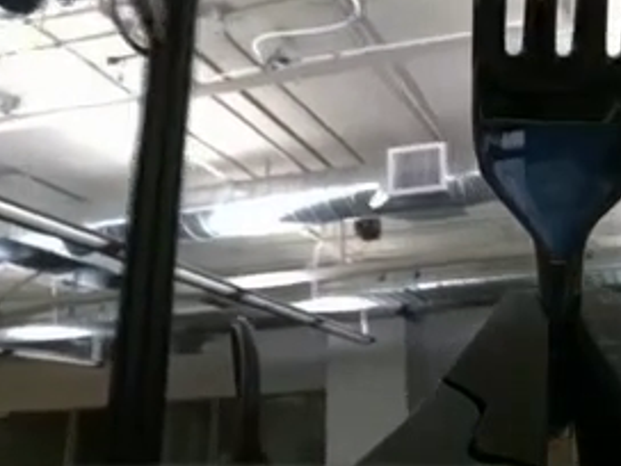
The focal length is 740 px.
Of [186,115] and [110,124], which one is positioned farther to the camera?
[110,124]

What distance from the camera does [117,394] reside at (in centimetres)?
63.1

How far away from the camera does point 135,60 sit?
3004 millimetres

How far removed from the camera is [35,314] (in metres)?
5.288

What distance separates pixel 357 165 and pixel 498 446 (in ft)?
13.138

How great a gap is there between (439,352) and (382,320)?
50.1cm

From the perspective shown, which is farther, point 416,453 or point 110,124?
point 110,124

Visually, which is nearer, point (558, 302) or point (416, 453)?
point (416, 453)

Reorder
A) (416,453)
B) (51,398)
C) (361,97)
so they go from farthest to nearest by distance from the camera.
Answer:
(51,398) → (361,97) → (416,453)

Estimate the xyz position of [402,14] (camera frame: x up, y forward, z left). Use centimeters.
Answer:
(85.0, 283.9, -36.1)

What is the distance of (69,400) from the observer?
5417 mm

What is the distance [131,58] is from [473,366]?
3.075m

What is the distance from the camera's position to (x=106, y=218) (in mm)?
4291

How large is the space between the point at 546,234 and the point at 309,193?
13.133 ft

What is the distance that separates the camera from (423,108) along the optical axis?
3.472 m

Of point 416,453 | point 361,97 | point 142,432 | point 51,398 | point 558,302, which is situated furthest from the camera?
point 51,398

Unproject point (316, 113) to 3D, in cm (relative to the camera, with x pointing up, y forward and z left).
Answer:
(56.7, 354.9, -4.0)

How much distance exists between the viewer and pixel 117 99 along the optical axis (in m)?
3.276

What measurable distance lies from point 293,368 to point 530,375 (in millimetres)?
5517

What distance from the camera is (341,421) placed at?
5.315 metres

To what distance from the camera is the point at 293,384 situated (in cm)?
546.6

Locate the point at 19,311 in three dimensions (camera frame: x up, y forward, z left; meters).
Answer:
(-0.494, 5.287, 1.805)

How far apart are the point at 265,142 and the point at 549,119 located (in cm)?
373.8
